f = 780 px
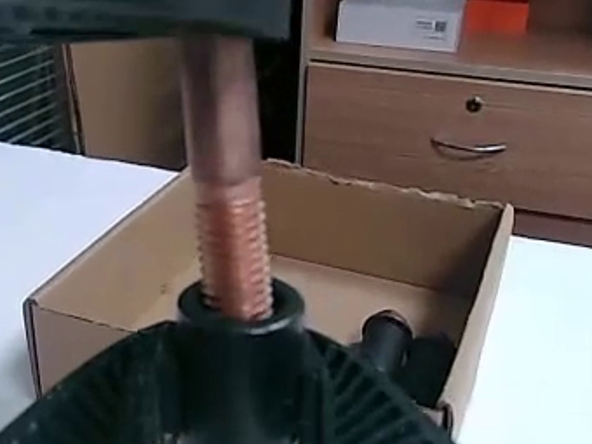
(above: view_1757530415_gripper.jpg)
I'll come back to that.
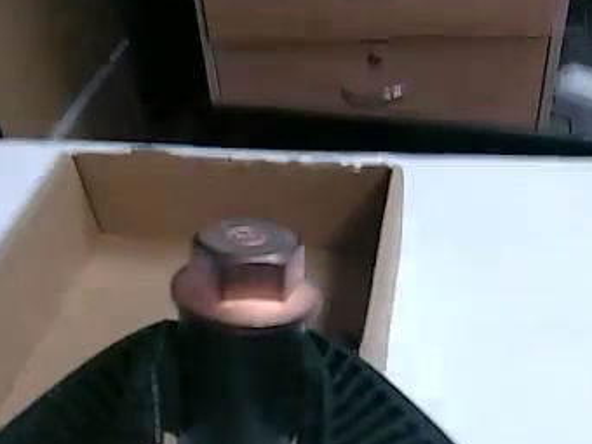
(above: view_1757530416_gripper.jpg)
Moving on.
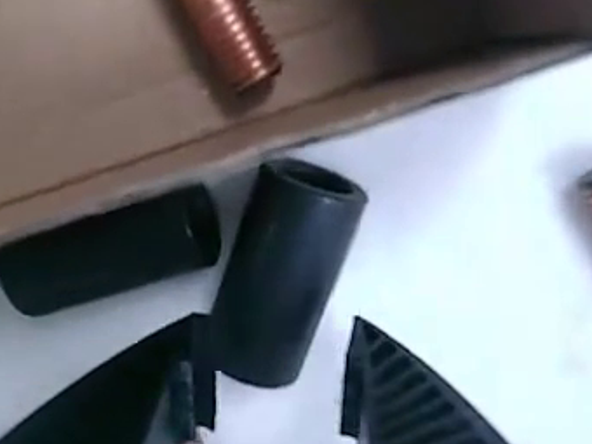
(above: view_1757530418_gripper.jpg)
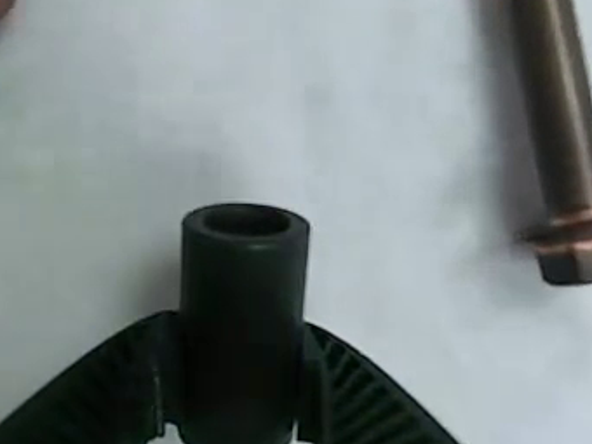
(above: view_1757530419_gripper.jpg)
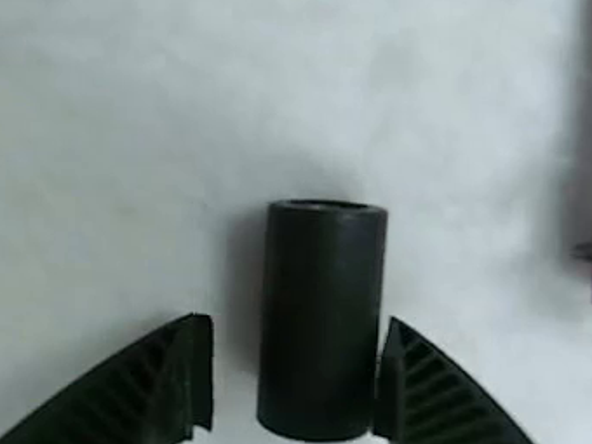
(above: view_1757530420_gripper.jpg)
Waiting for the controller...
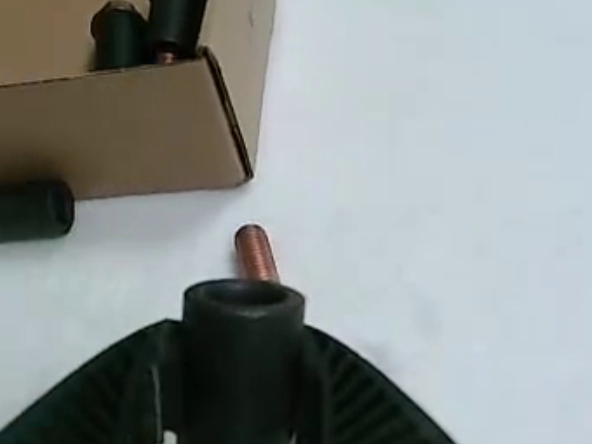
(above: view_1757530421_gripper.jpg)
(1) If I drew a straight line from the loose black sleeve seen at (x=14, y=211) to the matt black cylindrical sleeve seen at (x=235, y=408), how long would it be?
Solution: That's roughly 14.5 centimeters.
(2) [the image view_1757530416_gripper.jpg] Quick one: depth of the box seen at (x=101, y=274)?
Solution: About 36.2 centimeters from the camera.
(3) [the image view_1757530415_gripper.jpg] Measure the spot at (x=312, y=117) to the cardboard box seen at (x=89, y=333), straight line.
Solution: 100.3 centimeters or so.
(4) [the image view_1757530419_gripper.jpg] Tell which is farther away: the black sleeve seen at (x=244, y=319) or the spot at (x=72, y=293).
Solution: Looks like the spot at (x=72, y=293).
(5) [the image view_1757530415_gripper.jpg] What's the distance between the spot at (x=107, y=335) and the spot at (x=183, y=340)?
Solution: 16.2 centimeters
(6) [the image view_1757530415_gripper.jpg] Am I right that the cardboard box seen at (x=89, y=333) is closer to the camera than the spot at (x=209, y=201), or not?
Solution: No
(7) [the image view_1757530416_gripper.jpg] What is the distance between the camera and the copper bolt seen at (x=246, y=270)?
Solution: Maybe 11.4 centimeters.
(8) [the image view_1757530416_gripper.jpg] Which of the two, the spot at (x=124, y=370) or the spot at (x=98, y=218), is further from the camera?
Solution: The more distant is the spot at (x=98, y=218).
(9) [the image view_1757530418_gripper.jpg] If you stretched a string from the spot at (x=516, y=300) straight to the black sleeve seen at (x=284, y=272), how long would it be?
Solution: Roughly 4.1 centimeters.
